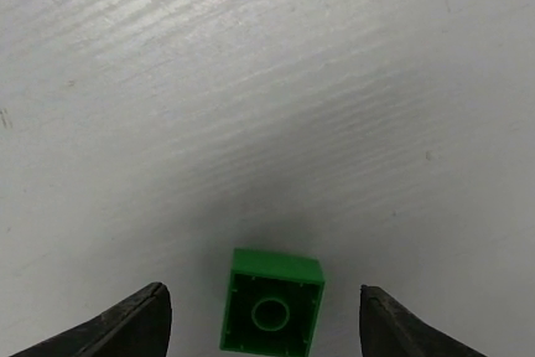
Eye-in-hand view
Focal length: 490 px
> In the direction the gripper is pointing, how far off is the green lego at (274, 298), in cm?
About 0.8 cm.
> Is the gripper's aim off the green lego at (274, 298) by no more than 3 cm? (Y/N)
Y.
